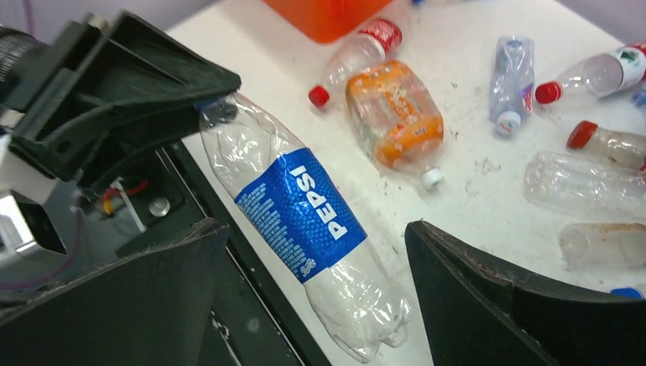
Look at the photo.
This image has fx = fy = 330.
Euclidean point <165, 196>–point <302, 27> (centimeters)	38.0
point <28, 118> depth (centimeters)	17.0
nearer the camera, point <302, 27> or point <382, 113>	point <382, 113>
